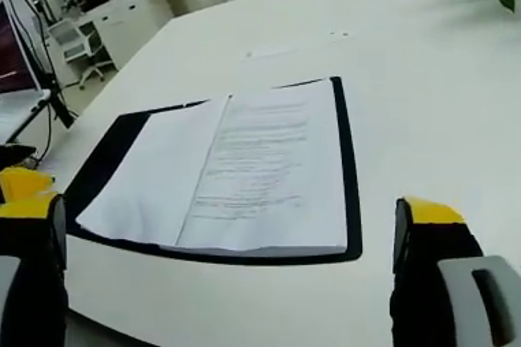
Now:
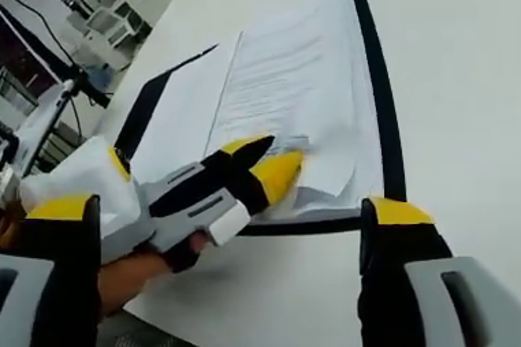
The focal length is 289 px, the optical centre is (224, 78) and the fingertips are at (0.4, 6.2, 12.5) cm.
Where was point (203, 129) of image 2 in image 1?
[190, 173]
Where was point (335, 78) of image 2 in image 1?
[315, 158]
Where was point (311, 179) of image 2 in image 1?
[290, 229]
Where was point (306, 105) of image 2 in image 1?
[290, 174]
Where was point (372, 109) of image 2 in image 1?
[341, 188]
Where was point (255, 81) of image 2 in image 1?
[243, 144]
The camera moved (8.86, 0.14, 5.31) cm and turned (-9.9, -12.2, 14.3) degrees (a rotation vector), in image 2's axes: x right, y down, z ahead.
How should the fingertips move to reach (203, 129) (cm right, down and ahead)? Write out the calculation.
In image 1: (190, 173)
Lens distortion: small
Without the rotation = (190, 173) rotated by (9.9, 12.2, -14.3) degrees = (269, 118)
Parallax in x = 269 − 203 = 66 px
Pixels from centre = 269 − 224 = 45 px
Depth = (focal length × move right − pixels from centre × move ahead) / parallax = (289 × 8.86 − 45 × 5.31) / 66 = (2560.54 − 238.95) / 66 = 2321.59 / 66 = 35.2 cm
Right of the camera = (x − centre x) × depth / focal length = (203 − 224) × 35.2 / 289 = -2.6 cm
Down from the camera = (y − centre y) × depth / focal length = (129 − 78) × 35.2 / 289 = 6.2 cm
From the fingertips = (right, down, depth) − fingertips = (-2.6, 6.2, 35.2) − (0.4, 6.2, 12.5) = (-3.0, 0.0, 22.7) cm
Would the fingertips close on that exact spot? no
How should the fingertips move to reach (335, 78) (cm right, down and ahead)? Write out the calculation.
In image 1: (315, 158)
Lens distortion: small
Without the rotation = (315, 158) rotated by (9.9, 12.2, -14.3) degrees = (397, 77)
Parallax in x = 397 − 335 = 62 px
Pixels from centre = 397 − 224 = 173 px
Depth = (focal length × move right − pixels from centre × move ahead) / parallax = (289 × 8.86 − 173 × 5.31) / 62 = (2560.54 − 918.63) / 62 = 1641.91 / 62 = 26.5 cm
Right of the camera ≈ 10.7 cm
Down from the camera ≈ 0.0 cm
From the fingertips = (right, down, depth) − fingertips = (10.7, 0.0, 26.5) − (0.4, 6.2, 12.5) = (10.3, -6.2, 14.0) cm
Would the fingertips close on that exact spot? no
